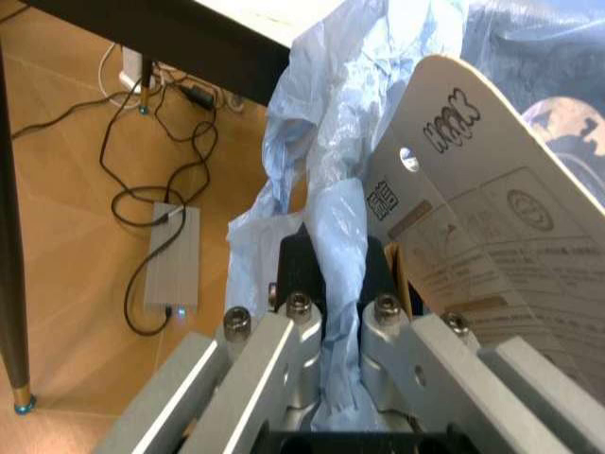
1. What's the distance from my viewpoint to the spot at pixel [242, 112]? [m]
Somewhere near 1.31 m.
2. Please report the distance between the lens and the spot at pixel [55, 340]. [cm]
Around 70 cm.
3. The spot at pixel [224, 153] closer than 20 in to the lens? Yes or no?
No
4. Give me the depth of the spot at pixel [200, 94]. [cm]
That's 123 cm.
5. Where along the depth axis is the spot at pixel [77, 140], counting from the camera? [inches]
Estimated at 37 in.
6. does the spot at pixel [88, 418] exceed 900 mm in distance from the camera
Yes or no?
No
